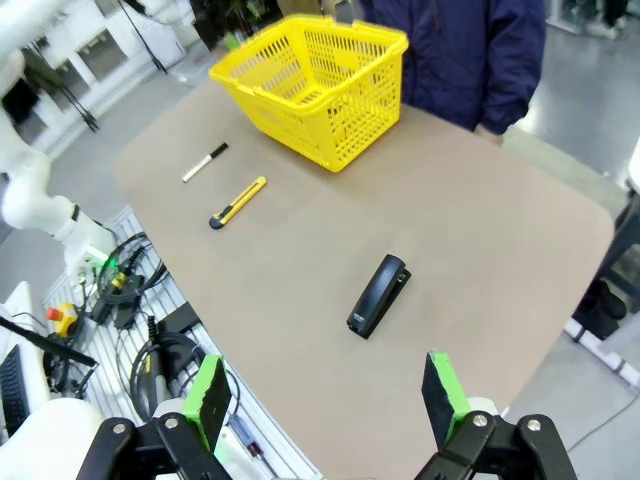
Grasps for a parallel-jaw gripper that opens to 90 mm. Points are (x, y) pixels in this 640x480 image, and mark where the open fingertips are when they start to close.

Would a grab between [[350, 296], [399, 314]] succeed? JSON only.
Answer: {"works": true}

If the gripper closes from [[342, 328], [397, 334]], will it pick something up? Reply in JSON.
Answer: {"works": false, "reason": "off_balance"}

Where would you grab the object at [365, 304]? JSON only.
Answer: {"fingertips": [[361, 282], [399, 312]]}

